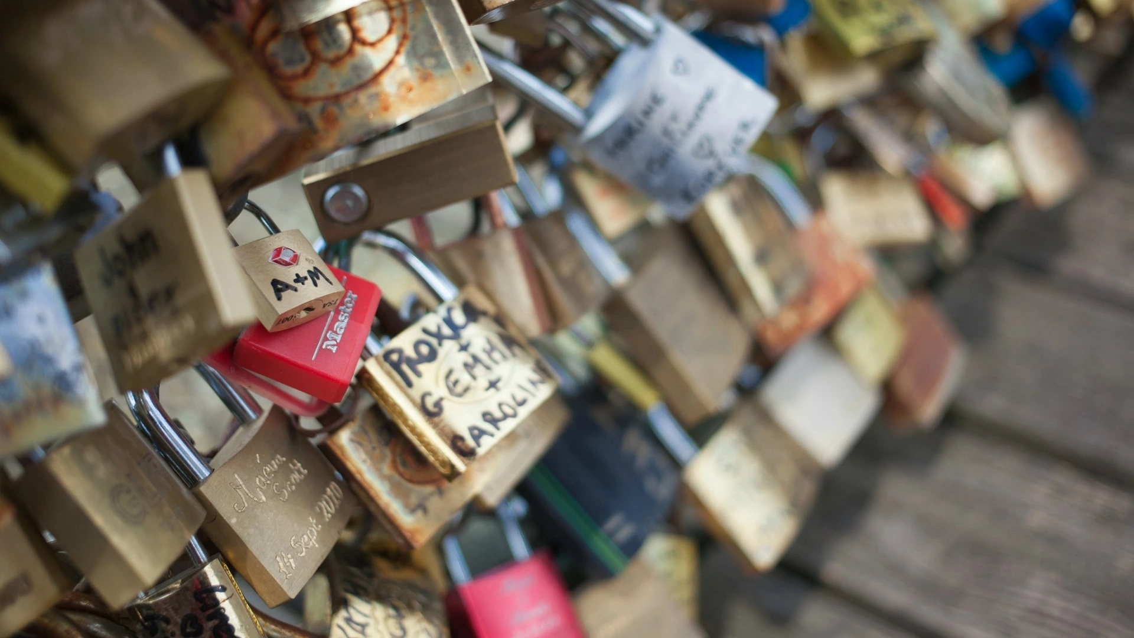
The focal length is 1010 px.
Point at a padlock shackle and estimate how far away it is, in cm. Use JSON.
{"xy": [535, 91], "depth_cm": 34.5}
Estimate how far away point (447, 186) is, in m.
0.302
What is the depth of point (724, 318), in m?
0.447
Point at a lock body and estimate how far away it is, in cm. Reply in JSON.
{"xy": [166, 282], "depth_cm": 22.1}
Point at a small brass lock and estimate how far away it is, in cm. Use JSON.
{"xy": [110, 507], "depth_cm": 23.5}
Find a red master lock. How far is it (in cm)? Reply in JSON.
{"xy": [309, 348], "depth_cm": 27.5}
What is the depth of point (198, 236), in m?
0.215
